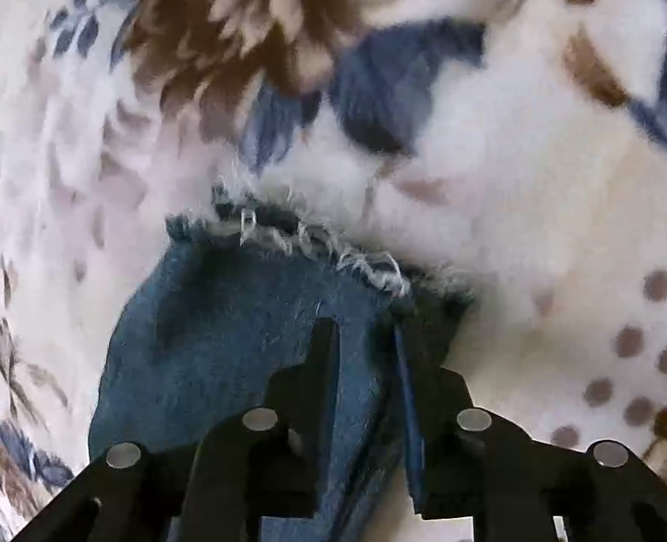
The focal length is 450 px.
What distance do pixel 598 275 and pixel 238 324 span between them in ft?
0.424

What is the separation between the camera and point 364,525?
0.156 m

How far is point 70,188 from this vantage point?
21.8 cm

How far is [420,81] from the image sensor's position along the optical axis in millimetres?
146

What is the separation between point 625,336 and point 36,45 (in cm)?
38.0

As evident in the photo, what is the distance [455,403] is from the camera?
8.6cm

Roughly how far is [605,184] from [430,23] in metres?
0.086

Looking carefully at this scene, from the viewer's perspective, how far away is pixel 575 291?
13.2 centimetres

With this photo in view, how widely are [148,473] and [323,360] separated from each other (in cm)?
4.8

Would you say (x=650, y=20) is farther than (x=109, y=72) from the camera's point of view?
No

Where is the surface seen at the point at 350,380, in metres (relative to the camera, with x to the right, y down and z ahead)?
(0.005, 0.037, 0.148)

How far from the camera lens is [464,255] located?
0.146m

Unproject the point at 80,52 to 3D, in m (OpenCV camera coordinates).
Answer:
(-0.159, -0.128, 0.217)

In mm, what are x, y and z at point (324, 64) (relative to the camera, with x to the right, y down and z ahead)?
(-5, -79, 160)

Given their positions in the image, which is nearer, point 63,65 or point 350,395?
point 350,395

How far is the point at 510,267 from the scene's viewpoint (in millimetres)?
140

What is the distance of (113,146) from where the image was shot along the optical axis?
0.204m

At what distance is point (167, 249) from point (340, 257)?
3.07 inches

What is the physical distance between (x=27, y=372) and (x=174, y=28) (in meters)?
0.235

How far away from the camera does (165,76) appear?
0.623 feet

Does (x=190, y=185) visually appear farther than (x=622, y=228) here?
Yes
